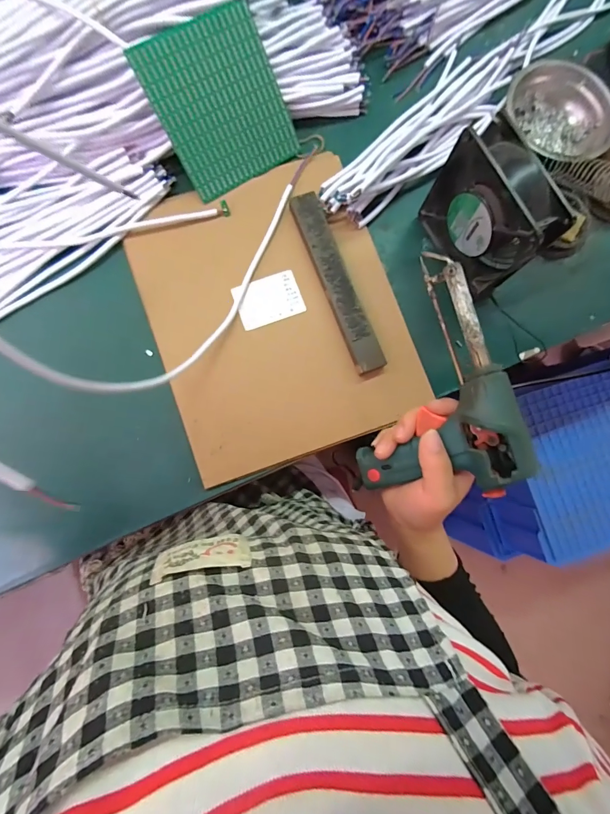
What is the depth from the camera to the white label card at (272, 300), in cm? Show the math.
Edges: (239, 313), (300, 292)
Actual size across the view ≈ 7.0 cm
Apparent size = √((300 − 239)² + (313 − 292)²) = 65 px
Focal length ≈ 370 px
Depth = focal length × actual size ÷ apparent size = 370 × 7.0 ÷ 65 = 39.8 cm
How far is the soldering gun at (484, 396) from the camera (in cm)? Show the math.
Edges: (424, 253), (496, 497)
Actual size across the view ≈ 20.8 cm
Apparent size = √((496 − 424)² + (497 − 253)²) = 254 px
Depth = focal length × actual size ÷ apparent size = 370 × 20.8 ÷ 254 = 30.3 cm
